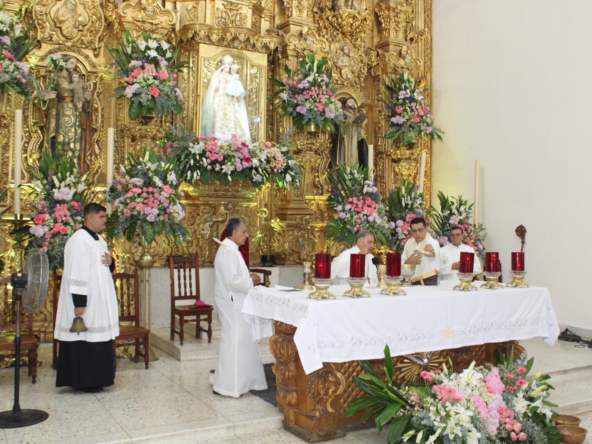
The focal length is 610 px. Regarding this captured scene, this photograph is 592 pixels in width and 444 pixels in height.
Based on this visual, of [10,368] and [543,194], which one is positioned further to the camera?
[543,194]

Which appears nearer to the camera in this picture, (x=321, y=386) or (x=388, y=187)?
(x=321, y=386)

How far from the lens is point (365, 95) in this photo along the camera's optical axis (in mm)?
11303

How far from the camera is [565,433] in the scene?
15.6ft

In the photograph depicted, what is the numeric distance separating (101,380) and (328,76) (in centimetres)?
614

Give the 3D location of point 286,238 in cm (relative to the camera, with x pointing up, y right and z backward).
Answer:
(-26, -15, -1004)

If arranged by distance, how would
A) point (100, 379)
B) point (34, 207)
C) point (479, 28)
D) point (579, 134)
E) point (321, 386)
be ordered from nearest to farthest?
point (321, 386) < point (100, 379) < point (34, 207) < point (579, 134) < point (479, 28)

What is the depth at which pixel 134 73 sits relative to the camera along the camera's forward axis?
332 inches

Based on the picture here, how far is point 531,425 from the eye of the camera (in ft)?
14.0

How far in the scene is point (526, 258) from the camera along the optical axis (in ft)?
30.5

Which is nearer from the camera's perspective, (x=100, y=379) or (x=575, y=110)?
(x=100, y=379)

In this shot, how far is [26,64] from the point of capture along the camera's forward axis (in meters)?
7.98

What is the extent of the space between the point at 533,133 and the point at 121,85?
6.26 meters

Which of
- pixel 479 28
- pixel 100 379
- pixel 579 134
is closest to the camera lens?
pixel 100 379

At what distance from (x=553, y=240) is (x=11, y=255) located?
7.49m

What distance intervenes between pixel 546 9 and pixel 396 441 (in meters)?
7.49

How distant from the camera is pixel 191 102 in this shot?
372 inches

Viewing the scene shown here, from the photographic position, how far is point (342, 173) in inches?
377

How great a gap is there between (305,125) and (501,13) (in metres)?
3.70

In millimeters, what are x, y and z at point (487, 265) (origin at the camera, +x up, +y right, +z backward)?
(-405, 1785, -5646)

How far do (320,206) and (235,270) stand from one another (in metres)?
4.80

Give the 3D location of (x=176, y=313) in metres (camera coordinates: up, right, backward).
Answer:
(-1.16, -1.52, -7.77)

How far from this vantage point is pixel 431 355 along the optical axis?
17.7 ft
